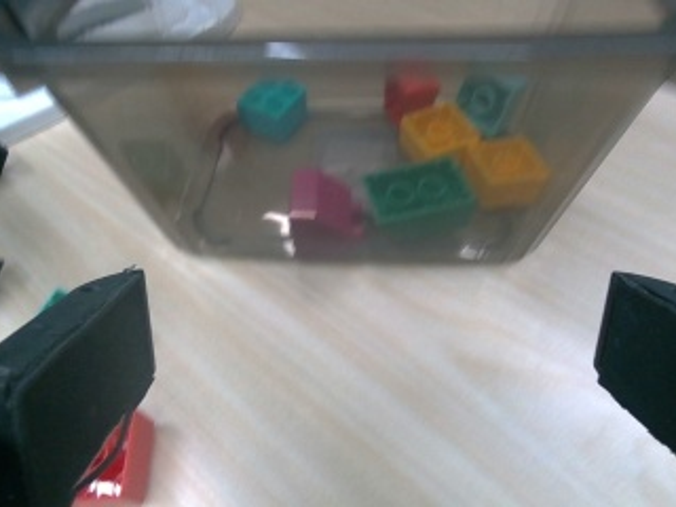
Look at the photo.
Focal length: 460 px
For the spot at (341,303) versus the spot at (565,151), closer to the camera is the spot at (565,151).
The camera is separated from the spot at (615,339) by 8.3 cm.
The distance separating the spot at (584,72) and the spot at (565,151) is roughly 4.3 cm.
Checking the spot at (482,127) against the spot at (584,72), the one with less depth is the spot at (584,72).
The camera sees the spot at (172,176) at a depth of 18.3 cm.
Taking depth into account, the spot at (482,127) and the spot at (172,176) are 11.9 cm apart.
